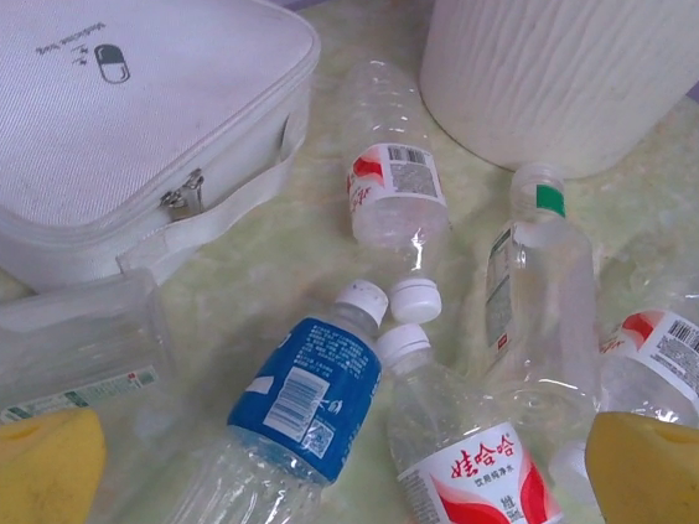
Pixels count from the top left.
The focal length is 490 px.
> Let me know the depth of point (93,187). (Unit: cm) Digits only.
25.6
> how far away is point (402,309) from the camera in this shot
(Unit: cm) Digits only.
30.5
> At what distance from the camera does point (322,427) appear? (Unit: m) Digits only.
0.237
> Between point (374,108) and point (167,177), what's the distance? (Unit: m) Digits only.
0.175
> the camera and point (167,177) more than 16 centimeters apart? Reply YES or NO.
YES.
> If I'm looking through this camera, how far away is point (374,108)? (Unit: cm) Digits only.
37.3
